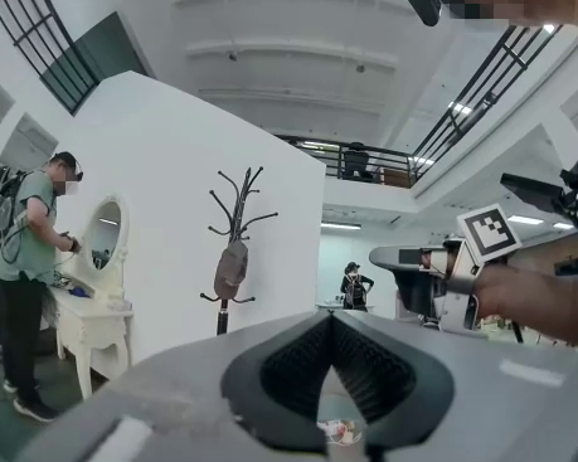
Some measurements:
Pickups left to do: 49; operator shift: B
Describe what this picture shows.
A dark gripper reaches over a grey surface in a large white indoor space, with a coat stand, a white dressing table with an oval mirror, and a few people around, including one wearing a backpack on the left.

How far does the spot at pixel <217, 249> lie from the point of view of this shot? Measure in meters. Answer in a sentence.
The z-distance from the camera to the spot at pixel <217, 249> is 1.27 m.

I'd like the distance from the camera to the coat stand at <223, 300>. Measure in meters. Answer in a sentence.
The picture puts the coat stand at <223, 300> at a depth of 0.92 m.

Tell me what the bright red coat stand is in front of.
The coat stand is black rather than bright red, and it is in front of a white wall.

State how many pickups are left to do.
There are 49 pickups left to do.

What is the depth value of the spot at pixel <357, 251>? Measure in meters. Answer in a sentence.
Looking through the camera, the spot at pixel <357, 251> is about 3.83 m away.

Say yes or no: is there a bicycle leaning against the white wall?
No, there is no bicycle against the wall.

